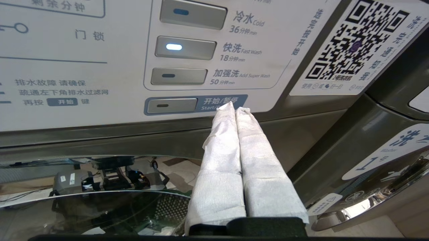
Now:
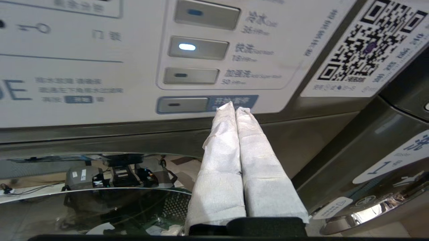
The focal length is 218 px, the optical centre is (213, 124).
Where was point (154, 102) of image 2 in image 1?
[142, 103]
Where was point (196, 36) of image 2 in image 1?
[183, 36]
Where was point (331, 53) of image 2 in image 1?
[319, 52]
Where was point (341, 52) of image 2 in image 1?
[327, 51]
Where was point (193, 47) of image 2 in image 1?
[181, 47]
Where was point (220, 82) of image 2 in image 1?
[209, 82]
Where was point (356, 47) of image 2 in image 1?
[342, 46]
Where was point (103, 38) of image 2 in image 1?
[85, 39]
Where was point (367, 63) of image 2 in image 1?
[353, 62]
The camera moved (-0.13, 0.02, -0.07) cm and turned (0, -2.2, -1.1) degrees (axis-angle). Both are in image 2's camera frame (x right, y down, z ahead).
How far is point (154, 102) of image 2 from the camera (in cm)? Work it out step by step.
Match in image 1: (142, 103)
Lens distortion: small
Without the rotation = (142, 103) rotated by (0, 2.2, 1.1) degrees = (152, 102)
Shift in x = 152 - 154 = -2 px, too small to triangulate
Depth by eye ≈ 11.5 cm
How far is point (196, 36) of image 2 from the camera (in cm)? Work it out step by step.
Match in image 1: (183, 36)
Lens distortion: small
Without the rotation = (183, 36) rotated by (0, 2.2, 1.1) degrees = (193, 36)
Shift in x = 193 - 196 = -3 px, too small to triangulate
Depth by eye ≈ 9.5 cm
